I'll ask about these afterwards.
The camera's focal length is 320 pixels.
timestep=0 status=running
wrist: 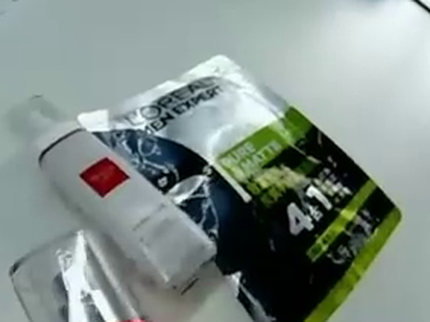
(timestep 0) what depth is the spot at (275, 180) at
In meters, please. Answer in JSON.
{"result_m": 0.171}
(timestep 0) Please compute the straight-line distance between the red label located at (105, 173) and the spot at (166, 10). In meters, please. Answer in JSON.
{"result_m": 0.201}
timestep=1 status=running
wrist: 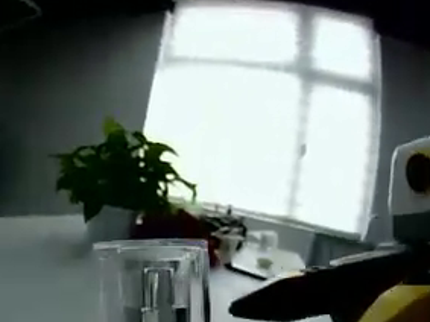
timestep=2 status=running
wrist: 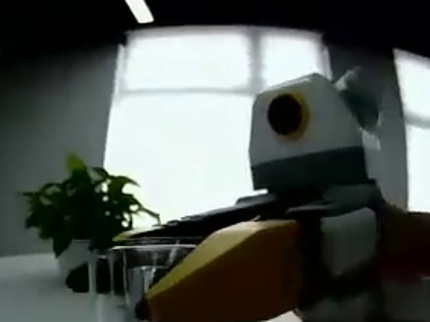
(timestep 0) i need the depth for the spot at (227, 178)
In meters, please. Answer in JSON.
{"result_m": 0.166}
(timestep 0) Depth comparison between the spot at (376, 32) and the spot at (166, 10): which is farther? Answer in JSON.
{"result": "spot at (376, 32)"}
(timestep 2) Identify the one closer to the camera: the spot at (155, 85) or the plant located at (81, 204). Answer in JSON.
{"result": "plant located at (81, 204)"}
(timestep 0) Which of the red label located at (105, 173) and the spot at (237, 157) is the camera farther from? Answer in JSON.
{"result": "spot at (237, 157)"}
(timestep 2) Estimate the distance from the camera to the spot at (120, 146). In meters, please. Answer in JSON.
{"result_m": 2.388}
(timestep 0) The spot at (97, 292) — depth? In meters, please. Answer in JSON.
{"result_m": 0.090}
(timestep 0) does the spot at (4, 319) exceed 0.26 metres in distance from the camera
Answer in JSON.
{"result": false}
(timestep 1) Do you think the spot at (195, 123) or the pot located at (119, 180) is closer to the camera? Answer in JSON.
{"result": "pot located at (119, 180)"}
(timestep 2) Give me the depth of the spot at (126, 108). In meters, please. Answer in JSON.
{"result_m": 2.468}
